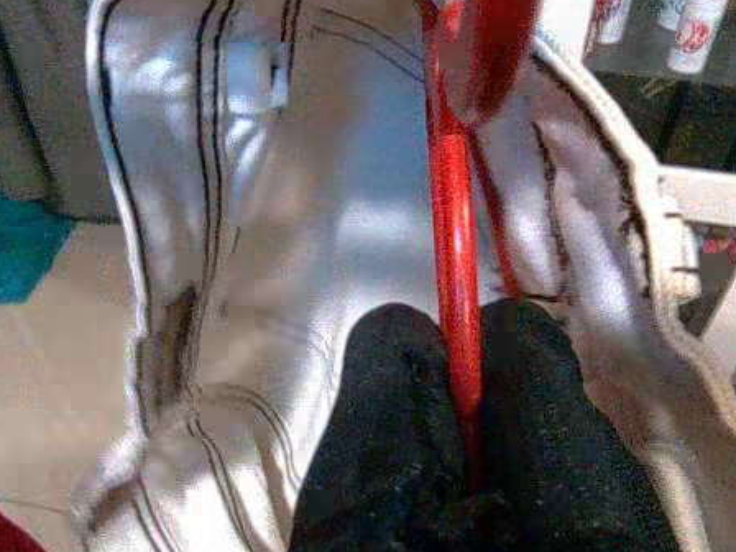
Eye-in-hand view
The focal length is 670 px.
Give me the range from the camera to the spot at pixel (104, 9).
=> 0.138m
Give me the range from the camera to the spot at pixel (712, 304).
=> 0.820m
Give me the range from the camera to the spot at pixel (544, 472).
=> 0.062m
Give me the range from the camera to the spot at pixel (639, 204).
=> 0.086m
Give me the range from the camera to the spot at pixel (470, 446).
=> 0.072m
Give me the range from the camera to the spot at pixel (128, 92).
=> 0.151m
